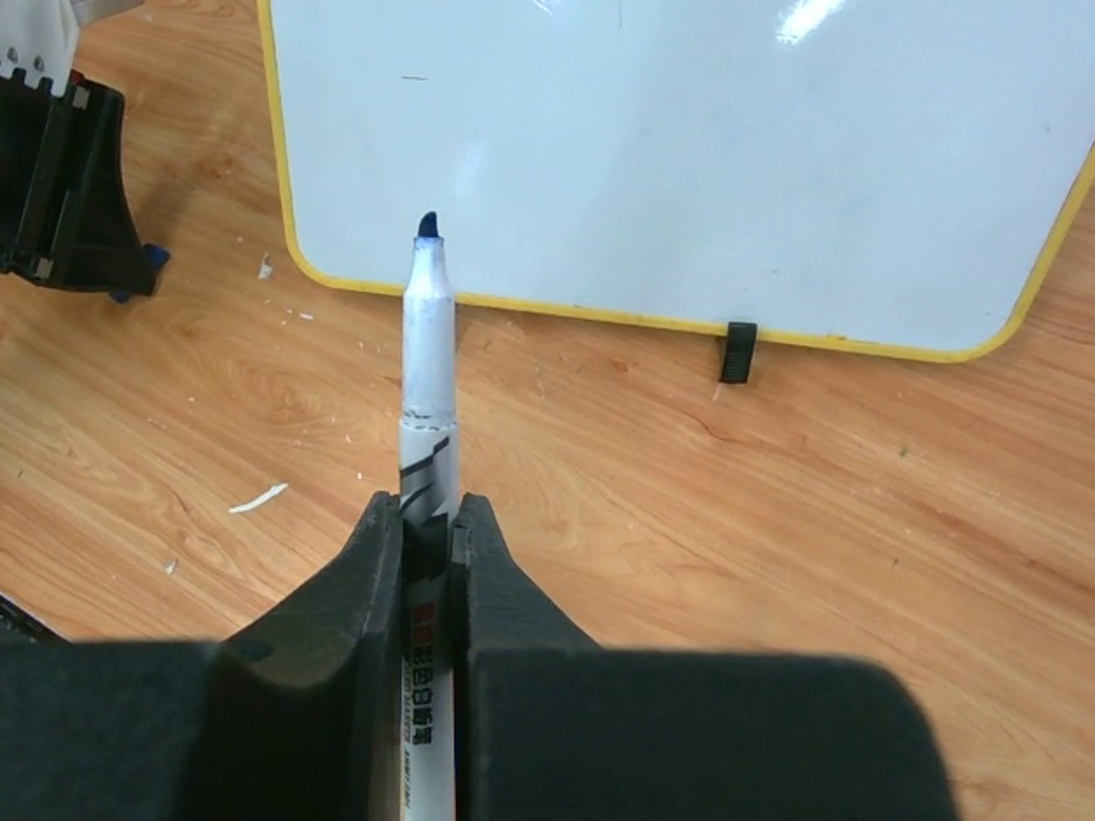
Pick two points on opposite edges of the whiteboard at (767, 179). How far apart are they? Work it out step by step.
Physical size ~ 34.5 cm
Opposite edges: (282, 179), (1088, 179)
Apparent size = 1088 - 282 = 806 px
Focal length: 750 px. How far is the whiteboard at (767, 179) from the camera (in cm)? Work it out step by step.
Depth = focal length * physical size / apparent size = 750 * 34.5 / 806 = 32.1 cm
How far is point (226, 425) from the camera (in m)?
0.410
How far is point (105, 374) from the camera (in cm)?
42.9
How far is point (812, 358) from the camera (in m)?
0.379
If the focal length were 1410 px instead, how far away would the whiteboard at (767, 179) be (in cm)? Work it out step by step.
Depth = focal length * physical size / apparent size = 1410 * 34.5 / 806 = 60.4 cm
